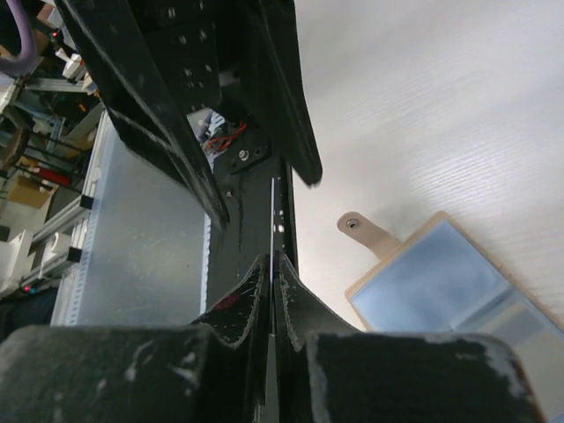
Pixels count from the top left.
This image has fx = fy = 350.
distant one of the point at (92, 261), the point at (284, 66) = point at (92, 261)
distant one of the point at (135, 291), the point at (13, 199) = point at (13, 199)
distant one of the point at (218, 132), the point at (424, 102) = point at (218, 132)
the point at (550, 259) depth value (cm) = 21.4
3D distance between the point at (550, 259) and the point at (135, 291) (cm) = 49.4
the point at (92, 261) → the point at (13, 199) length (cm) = 341.4
